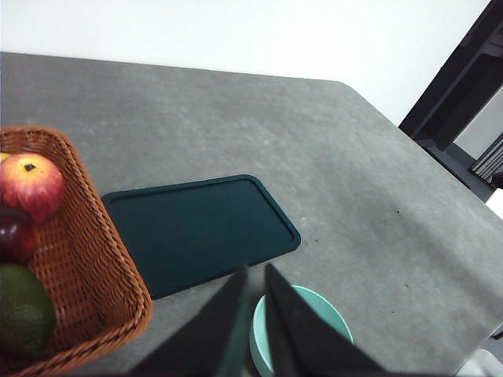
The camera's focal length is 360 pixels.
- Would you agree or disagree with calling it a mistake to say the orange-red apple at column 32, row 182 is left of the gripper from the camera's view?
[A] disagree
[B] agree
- A
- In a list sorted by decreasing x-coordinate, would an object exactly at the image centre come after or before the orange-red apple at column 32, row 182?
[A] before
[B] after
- A
